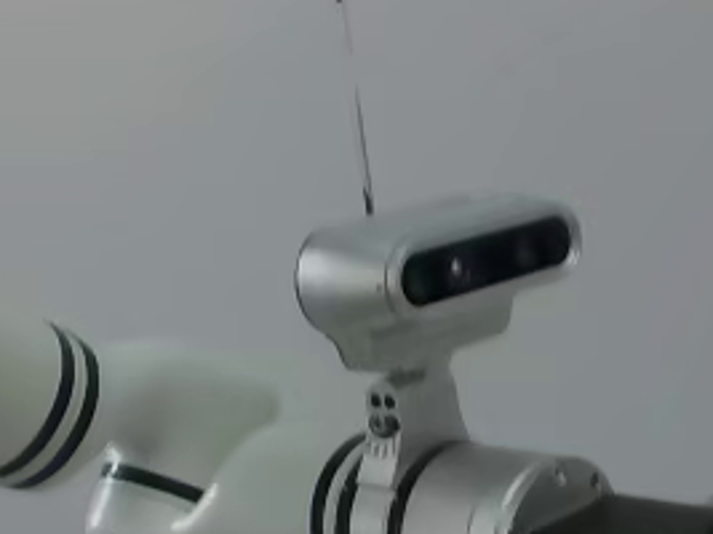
larger camera distance the surface at 22,60 or the surface at 137,497: surface at 22,60
the surface at 610,463 distance from lens (cm): 85.1
straight-line distance the surface at 580,73 to the surface at 137,497 (cm): 39.9
